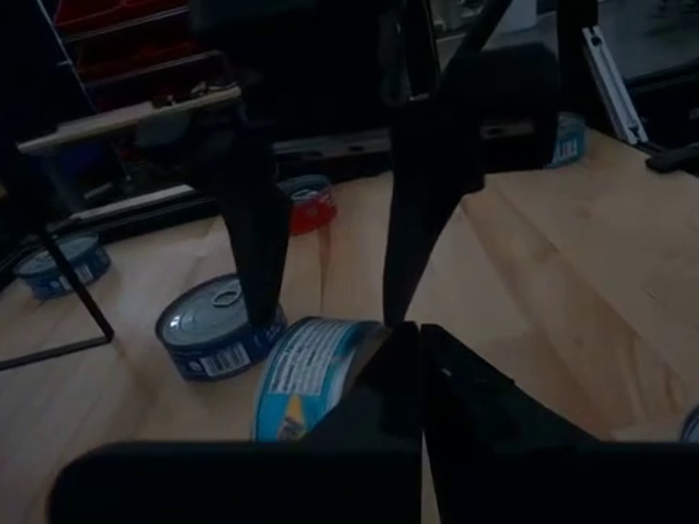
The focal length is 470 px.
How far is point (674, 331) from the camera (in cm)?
25.7
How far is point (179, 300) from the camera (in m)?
0.34
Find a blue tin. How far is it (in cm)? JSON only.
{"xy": [571, 131], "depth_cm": 47.4}
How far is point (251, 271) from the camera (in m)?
0.21
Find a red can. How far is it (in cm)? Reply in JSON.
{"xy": [305, 188], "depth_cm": 49.7}
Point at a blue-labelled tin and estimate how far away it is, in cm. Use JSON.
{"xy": [214, 344], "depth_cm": 29.8}
